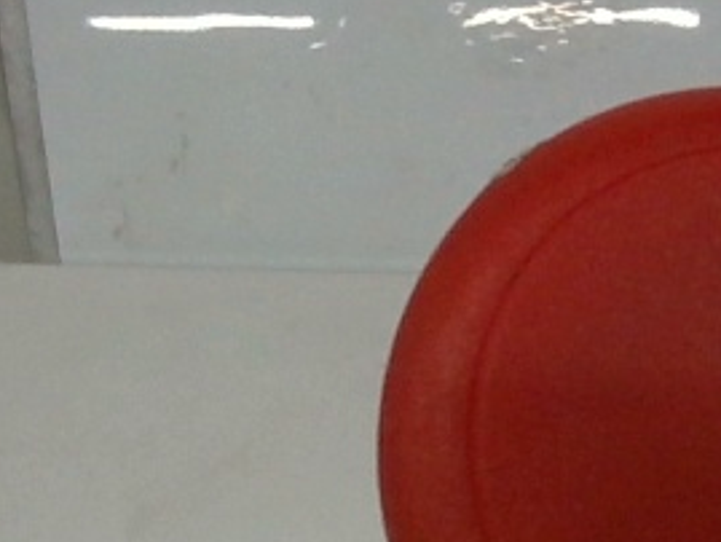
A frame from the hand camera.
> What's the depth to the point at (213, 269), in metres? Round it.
0.71 m
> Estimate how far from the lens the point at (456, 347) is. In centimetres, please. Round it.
6 cm
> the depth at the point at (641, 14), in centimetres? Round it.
59 cm
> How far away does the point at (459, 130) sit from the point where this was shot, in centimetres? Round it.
65 cm
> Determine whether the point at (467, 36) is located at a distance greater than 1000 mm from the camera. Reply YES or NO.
NO
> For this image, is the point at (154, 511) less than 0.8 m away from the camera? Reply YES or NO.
YES
